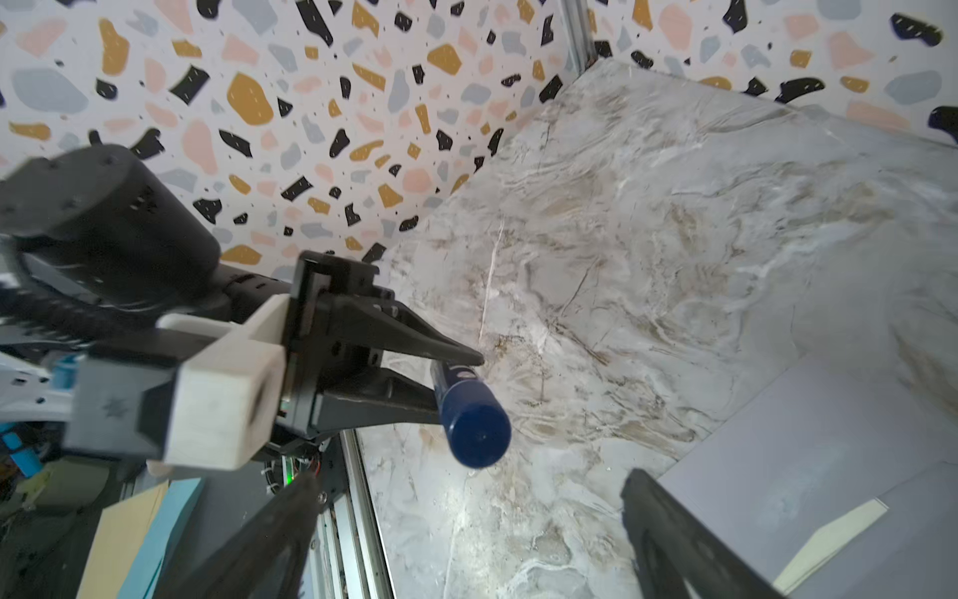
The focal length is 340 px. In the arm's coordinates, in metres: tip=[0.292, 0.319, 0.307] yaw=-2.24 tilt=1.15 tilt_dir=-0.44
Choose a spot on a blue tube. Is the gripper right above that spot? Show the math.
Blue tube: at (474, 419)
Spot straight below the gripper: (614, 535)
Gap right in the image ≈ -0.008 m
Gap up in the image ≈ 0.026 m
Image right, in the arm's axes = (cos(yaw), sin(yaw)) = (cos(-2.24), sin(-2.24)) = (-0.620, -0.784)
Image up, in the arm's axes = (-sin(yaw), cos(yaw)) = (0.784, -0.620)
Move = gap right * image right + gap up * image up = -0.008 * (-0.620, -0.784) + 0.026 * (0.784, -0.620) = (0.025, -0.010) m
Target = tip + move = (0.292, 0.319) + (0.025, -0.010) = (0.317, 0.309) m
Distance to move = sqrt(0.025^2 + (-0.010)^2) = 0.027 m
Lined up (within 0.02 m)? 0.027 >= 0.02, so no
